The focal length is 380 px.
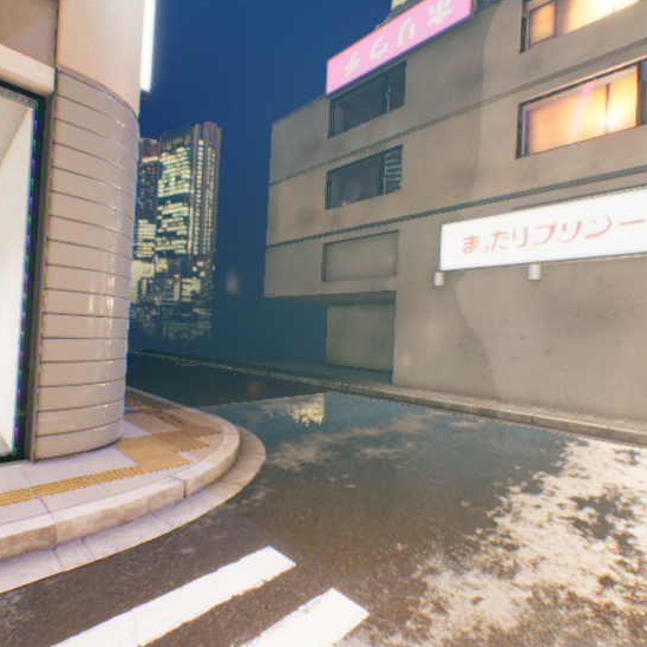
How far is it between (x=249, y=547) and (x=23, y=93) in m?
5.44

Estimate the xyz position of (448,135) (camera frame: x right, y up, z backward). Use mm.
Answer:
(3992, 6001, -12044)

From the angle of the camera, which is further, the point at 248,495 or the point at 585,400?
the point at 585,400

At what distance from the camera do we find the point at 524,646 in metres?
2.21

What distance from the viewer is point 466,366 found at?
11175 millimetres

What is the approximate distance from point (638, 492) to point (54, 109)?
8451 millimetres

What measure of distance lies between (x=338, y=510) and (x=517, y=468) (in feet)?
10.1

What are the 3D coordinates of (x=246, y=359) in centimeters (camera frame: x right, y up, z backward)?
(-440, -208, -2172)

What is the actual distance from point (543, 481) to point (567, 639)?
3.02 metres

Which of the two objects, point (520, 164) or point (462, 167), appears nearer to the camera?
point (520, 164)

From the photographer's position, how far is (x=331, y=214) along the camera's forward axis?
15.5m

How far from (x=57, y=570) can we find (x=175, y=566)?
812mm

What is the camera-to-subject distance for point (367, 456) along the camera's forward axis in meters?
5.69

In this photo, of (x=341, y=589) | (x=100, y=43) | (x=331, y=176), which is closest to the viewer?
(x=341, y=589)

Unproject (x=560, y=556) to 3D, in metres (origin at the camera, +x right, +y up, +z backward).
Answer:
(2.03, -2.00, -3.17)

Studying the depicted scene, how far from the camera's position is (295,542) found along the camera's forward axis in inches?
128

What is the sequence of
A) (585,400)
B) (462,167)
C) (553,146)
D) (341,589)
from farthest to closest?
(462,167) > (553,146) > (585,400) > (341,589)

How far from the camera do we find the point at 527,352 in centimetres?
1004

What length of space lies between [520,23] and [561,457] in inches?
469

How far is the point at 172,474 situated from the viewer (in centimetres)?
414

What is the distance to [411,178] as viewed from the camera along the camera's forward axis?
1291 centimetres

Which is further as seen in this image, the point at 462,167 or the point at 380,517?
the point at 462,167

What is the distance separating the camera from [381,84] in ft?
48.2
